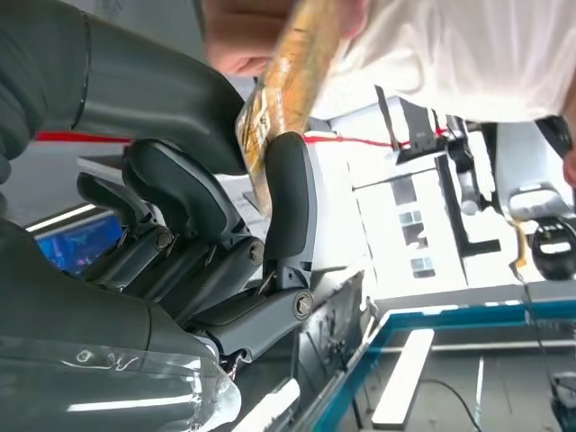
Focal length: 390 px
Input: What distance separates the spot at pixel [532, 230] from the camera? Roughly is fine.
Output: Roughly 62 in from the viewpoint.
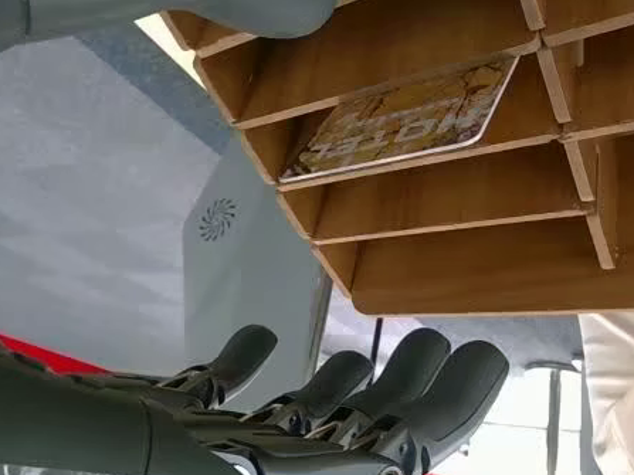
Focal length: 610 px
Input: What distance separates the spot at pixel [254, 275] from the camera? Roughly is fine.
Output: Roughly 44 in from the viewpoint.
